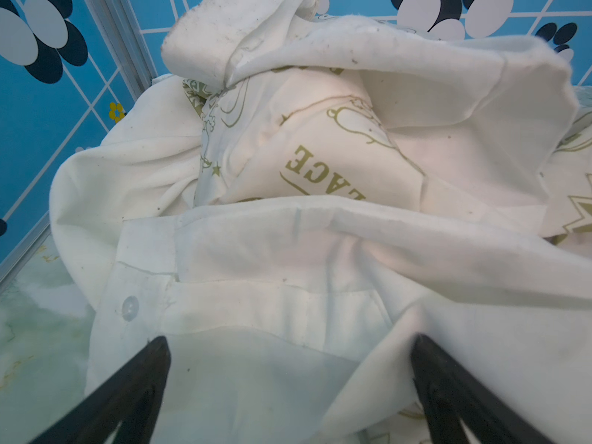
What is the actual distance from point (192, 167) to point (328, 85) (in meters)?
0.135

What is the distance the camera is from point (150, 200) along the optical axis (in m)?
0.195

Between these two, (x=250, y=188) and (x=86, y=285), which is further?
(x=86, y=285)

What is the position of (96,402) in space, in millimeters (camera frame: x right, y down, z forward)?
(-50, 42, 64)

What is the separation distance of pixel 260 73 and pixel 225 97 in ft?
0.092

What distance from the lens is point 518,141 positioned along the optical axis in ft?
0.361

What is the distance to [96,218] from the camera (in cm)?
17.0

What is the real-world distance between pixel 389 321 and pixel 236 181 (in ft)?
0.265

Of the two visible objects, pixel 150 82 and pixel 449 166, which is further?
pixel 150 82

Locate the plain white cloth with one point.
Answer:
[265,365]

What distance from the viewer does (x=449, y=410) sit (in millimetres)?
78

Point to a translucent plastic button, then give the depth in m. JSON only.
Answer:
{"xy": [130, 307], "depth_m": 0.134}

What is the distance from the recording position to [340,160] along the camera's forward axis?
0.334 feet

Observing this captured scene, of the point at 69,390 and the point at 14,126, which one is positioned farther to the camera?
the point at 14,126

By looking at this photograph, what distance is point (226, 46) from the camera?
0.452 ft

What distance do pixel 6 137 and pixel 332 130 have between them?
343 millimetres

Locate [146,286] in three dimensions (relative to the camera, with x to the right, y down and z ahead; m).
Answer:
(-0.080, 0.032, 0.132)

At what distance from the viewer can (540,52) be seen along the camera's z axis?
0.082 m

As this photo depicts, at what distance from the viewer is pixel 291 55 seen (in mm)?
110
